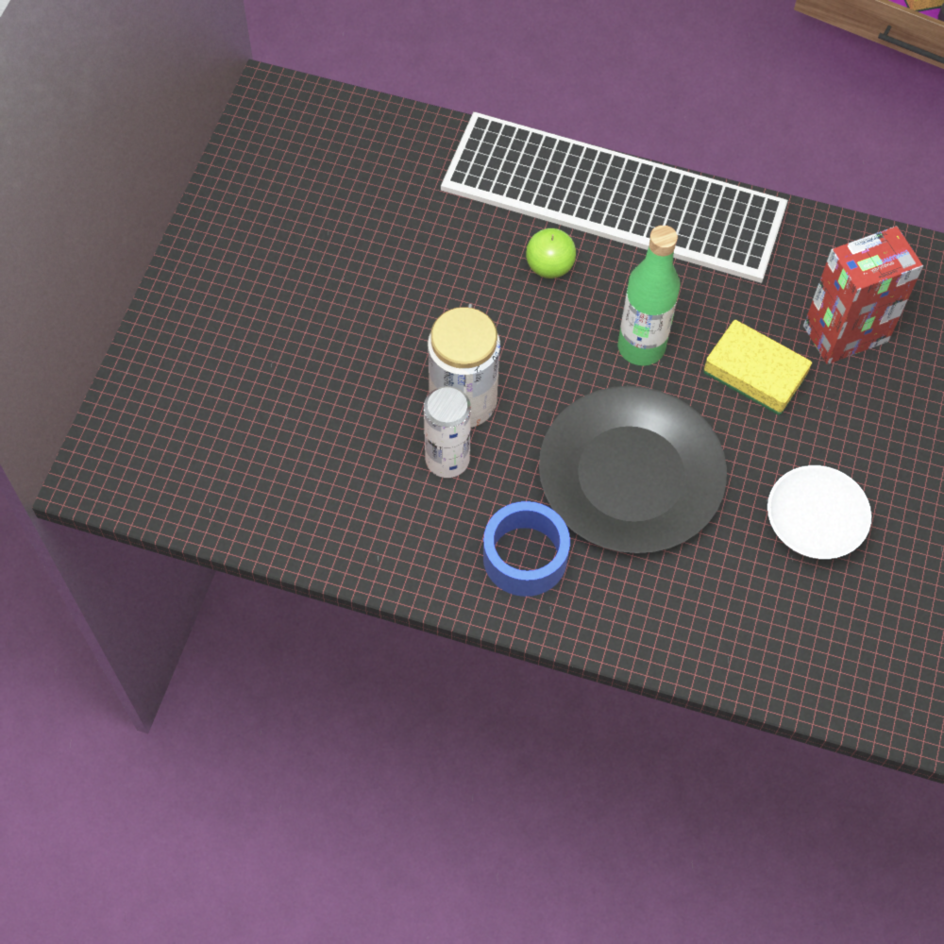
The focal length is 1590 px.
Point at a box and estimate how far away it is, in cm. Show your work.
Pixel: (862, 295)
Endpoints: (828, 364), (891, 228)
Apparent size = √((891 - 828)² + (364 - 228)²) = 150 px
True size ≈ 19.1 cm
Depth = focal length · true size / apparent size = 1590 · 19.1 / 150 = 202.5 cm
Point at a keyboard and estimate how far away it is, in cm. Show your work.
Pixel: (615, 195)
Endpoints: (457, 150), (774, 241)
Apparent size = √((774 - 457)² + (241 - 150)²) = 330 px
True size ≈ 43.2 cm
Depth = focal length · true size / apparent size = 1590 · 43.2 / 330 = 208.1 cm
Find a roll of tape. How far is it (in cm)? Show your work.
Pixel: (530, 520)
Endpoints: (520, 594), (531, 503)
Apparent size = √((531 - 520)² + (594 - 503)²) = 92 px
True size ≈ 10.6 cm
Depth = focal length · true size / apparent size = 1590 · 10.6 / 92 = 183.2 cm
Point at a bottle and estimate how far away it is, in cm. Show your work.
Pixel: (650, 301)
Endpoints: (626, 289), (676, 301)
Apparent size = √((676 - 626)² + (301 - 289)²) = 51 px
True size ≈ 5.9 cm
Depth = focal length · true size / apparent size = 1590 · 5.9 / 51 = 183.9 cm
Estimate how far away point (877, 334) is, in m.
1.96
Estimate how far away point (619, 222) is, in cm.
204.9
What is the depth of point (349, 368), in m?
1.96
